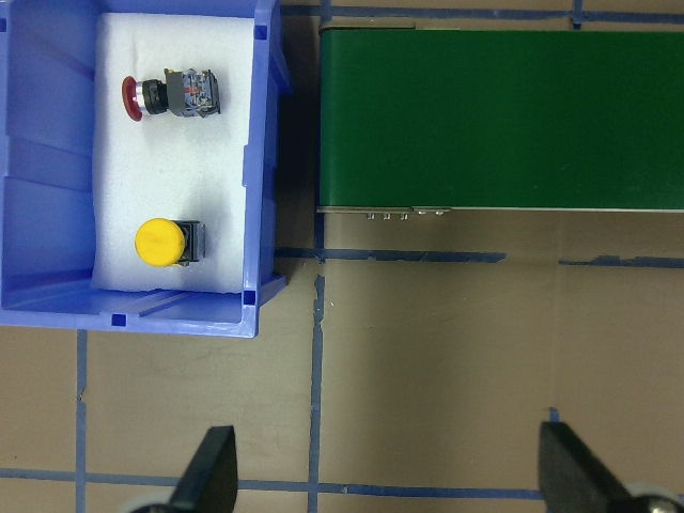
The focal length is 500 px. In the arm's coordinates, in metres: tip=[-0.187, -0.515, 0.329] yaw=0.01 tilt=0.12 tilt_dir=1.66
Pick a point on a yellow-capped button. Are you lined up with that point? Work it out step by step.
Yellow-capped button: pixel (160, 239)
Going straight down, the gripper lands at: (363, 318)
Offset right in the image ≈ -0.158 m
Offset up in the image ≈ 0.077 m
Image right, in the arm's axes = (cos(yaw), sin(yaw)) = (cos(0.01), sin(0.01)) = (1.000, 0.010)
Image up, in the arm's axes = (-sin(yaw), cos(yaw)) = (-0.010, 1.000)
Move = offset right * image right + offset up * image up = -0.158 * (1.000, 0.010) + 0.077 * (-0.010, 1.000) = (-0.159, 0.075) m
New position = tip + move = (-0.187, -0.515) + (-0.159, 0.075) = (-0.346, -0.440) m
Distance to move = sqrt((-0.159)^2 + 0.075^2) = 0.176 m
Lined up (within 0.02 m)? 0.176 >= 0.02, so no
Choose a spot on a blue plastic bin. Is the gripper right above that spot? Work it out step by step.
Blue plastic bin: pixel (48, 36)
Going straight down, the gripper lands at: (363, 318)
Offset right in the image ≈ -0.252 m
Offset up in the image ≈ 0.243 m
Image right, in the arm's axes = (cos(yaw), sin(yaw)) = (cos(0.01), sin(0.01)) = (1.000, 0.010)
Image up, in the arm's axes = (-sin(yaw), cos(yaw)) = (-0.010, 1.000)
Move = offset right * image right + offset up * image up = -0.252 * (1.000, 0.010) + 0.243 * (-0.010, 1.000) = (-0.254, 0.240) m
New position = tip + move = (-0.187, -0.515) + (-0.254, 0.240) = (-0.441, -0.275) m
Distance to move = sqrt((-0.254)^2 + 0.240^2) = 0.349 m
Lined up (within 0.02 m)? 0.349 >= 0.02, so no
